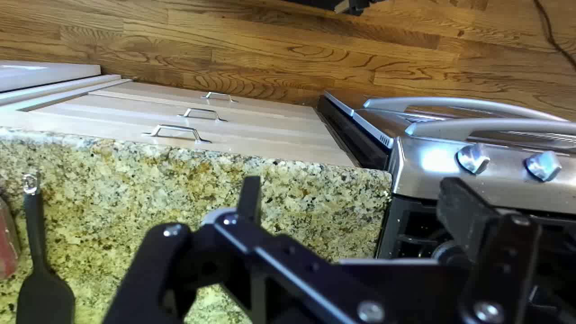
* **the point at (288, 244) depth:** 9.5 centimeters
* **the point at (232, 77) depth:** 138.0 centimeters
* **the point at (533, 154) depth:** 57.9 centimeters
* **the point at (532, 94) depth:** 151.8 centimeters
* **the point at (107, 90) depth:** 101.9 centimeters
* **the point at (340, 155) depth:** 66.3 centimeters
